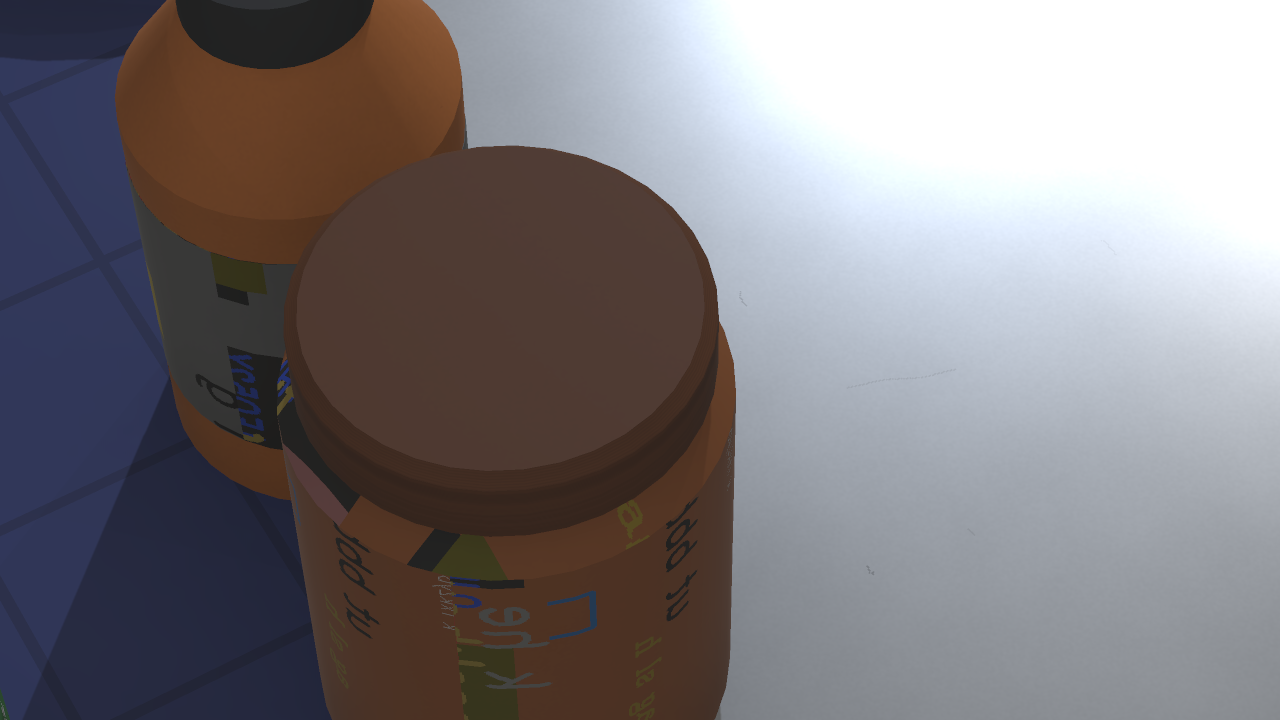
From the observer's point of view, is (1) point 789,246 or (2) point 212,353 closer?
(2) point 212,353

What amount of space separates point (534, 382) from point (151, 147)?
0.086m

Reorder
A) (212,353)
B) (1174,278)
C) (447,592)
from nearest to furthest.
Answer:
1. (447,592)
2. (212,353)
3. (1174,278)

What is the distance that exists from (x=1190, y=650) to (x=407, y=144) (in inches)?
6.07

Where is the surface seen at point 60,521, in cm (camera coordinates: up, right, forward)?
(-2.7, -9.8, 56.4)

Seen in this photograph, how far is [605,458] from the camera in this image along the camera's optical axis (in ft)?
1.484

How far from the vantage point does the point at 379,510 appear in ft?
1.528

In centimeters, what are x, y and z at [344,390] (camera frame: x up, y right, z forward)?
(-0.4, -4.1, 45.8)

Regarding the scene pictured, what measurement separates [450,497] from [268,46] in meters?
0.081

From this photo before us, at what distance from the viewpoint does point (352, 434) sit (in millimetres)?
455

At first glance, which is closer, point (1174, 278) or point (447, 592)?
point (447, 592)

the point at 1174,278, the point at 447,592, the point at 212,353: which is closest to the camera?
the point at 447,592

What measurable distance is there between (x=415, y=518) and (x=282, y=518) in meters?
0.109

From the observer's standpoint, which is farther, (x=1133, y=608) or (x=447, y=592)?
(x=1133, y=608)

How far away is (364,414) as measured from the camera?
456 millimetres

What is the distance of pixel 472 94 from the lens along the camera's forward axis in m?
0.621

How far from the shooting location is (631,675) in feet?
1.619

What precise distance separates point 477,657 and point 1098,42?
21.0 centimetres

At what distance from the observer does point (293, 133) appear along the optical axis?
0.500 meters

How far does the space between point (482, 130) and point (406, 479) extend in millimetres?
174

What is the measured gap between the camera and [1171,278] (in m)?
0.594

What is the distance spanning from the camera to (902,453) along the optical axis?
572mm

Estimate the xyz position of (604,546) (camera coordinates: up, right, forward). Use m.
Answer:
(-0.026, -0.005, 0.465)
